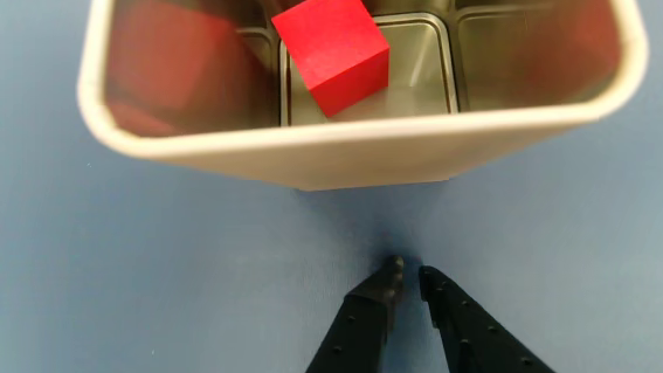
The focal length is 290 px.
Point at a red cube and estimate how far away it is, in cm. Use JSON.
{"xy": [339, 49], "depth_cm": 11.0}
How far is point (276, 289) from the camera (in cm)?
13.6
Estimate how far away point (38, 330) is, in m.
0.136
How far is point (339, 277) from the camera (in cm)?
13.6
